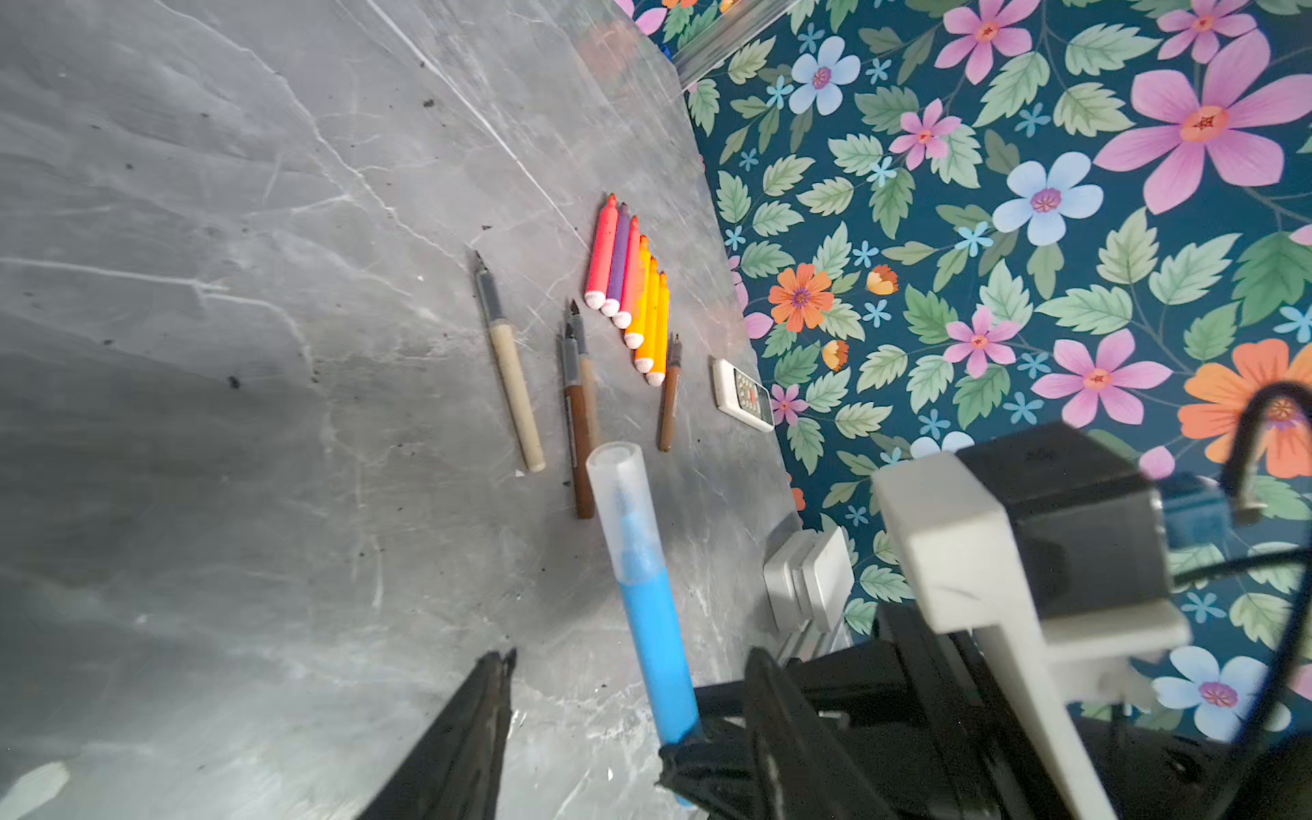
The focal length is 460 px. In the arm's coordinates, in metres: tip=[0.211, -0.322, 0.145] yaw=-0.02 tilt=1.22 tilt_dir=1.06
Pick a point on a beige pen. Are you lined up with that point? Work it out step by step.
Beige pen: at (499, 326)
Going straight down, the gripper lands at: (343, 676)
Offset right in the picture ≈ 0.031 m
Offset up in the picture ≈ 0.164 m
Picture right, in the arm's axes = (cos(yaw), sin(yaw)) = (cos(-0.02), sin(-0.02)) = (1.000, -0.020)
Picture up, in the arm's axes = (-sin(yaw), cos(yaw)) = (0.020, 1.000)
Move = offset right × picture right + offset up × picture up = 0.031 × (1.000, -0.020) + 0.164 × (0.020, 1.000) = (0.034, 0.163) m
Goal = tip + move = (0.211, -0.322) + (0.034, 0.163) = (0.245, -0.159) m
Distance to move = √(0.034² + 0.163²) = 0.167 m
Lined up (within 0.02 m)? 0.167 ≥ 0.02, so no
